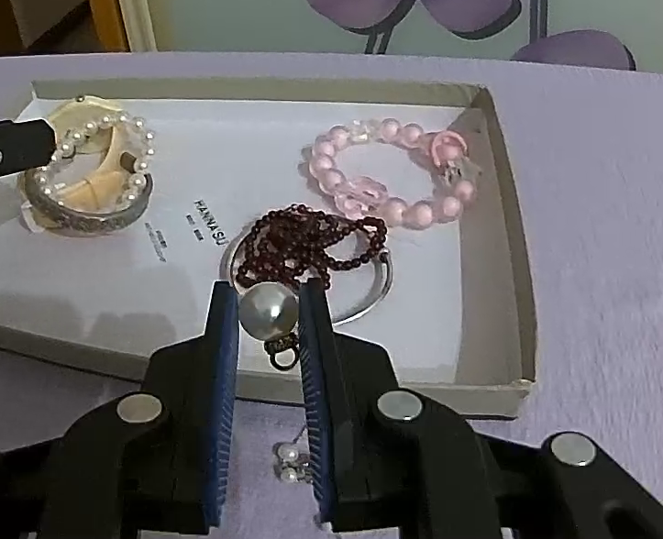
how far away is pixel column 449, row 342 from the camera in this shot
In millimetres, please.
222

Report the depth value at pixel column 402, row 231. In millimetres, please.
264

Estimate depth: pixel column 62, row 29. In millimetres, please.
2125

